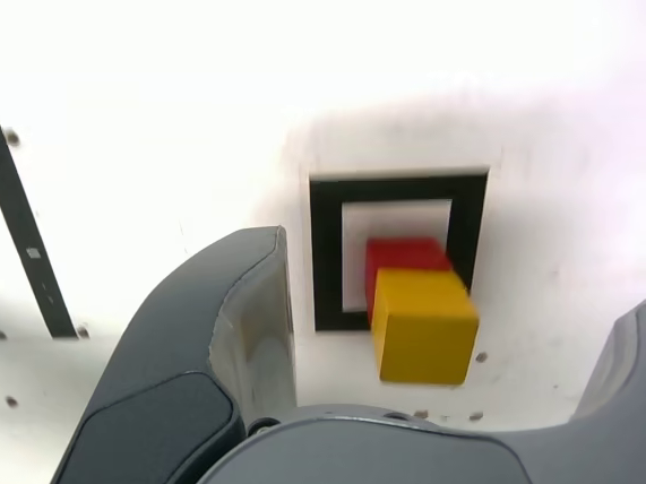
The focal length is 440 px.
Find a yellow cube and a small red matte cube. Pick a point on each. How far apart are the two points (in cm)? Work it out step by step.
Yellow cube: at (425, 319), depth ≈ 19.4 cm
Small red matte cube: at (405, 253), depth ≈ 24.5 cm
Gap across the image ≈ 3.1 cm
Depth gap = 24.5 − 19.4 = 5.1 cm
Distance = √(gap across the image² + depth gap²) = √(3.1² + 5.1²) = 6.0 cm
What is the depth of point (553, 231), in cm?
25.2
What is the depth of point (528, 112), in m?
0.22
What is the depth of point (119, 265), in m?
0.28
